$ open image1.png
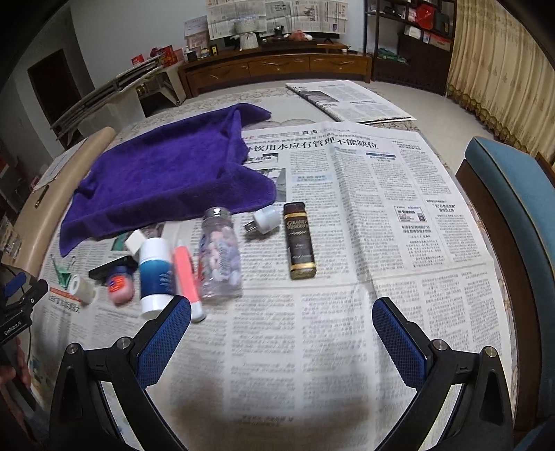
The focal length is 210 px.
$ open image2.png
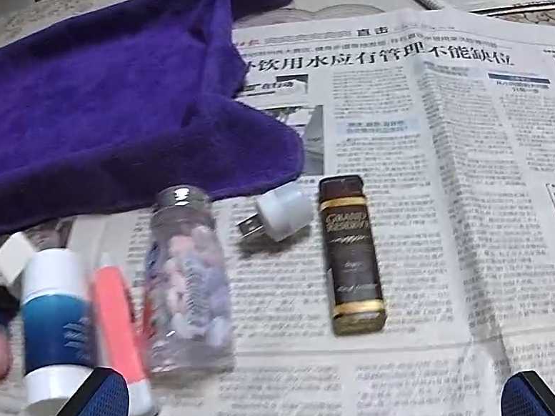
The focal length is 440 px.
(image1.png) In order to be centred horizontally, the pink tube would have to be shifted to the right.
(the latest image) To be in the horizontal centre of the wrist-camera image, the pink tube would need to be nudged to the right.
